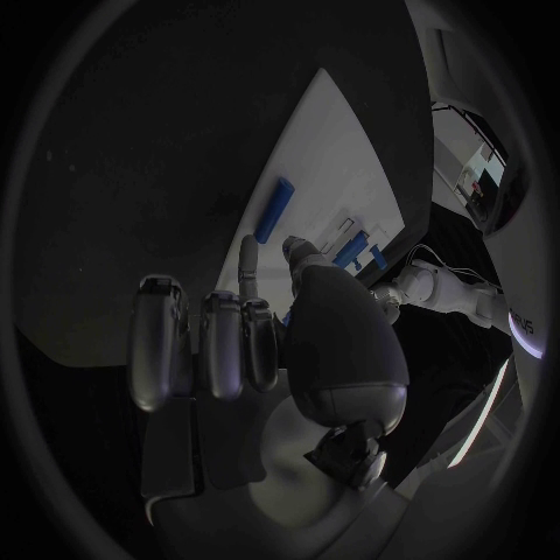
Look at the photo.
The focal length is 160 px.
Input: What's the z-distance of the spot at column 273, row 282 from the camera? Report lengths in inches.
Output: Close to 9.1 inches.
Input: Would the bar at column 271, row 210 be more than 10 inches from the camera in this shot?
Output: no
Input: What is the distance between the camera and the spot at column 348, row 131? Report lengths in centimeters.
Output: Close to 10.4 centimeters.
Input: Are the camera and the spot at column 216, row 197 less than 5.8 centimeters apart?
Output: no
